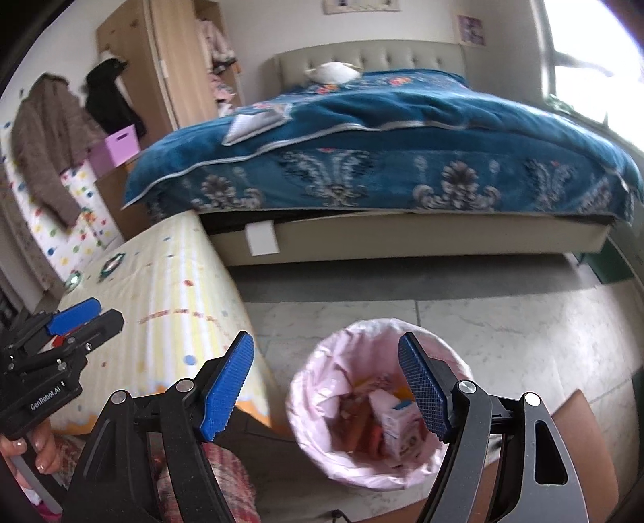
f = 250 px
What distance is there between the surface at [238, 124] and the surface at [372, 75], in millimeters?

1731

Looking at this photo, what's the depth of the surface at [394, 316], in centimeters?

71.0

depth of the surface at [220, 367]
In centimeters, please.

8.3

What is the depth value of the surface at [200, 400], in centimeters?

6.6

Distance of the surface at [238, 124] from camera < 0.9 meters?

Yes

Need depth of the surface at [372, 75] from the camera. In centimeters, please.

153.5

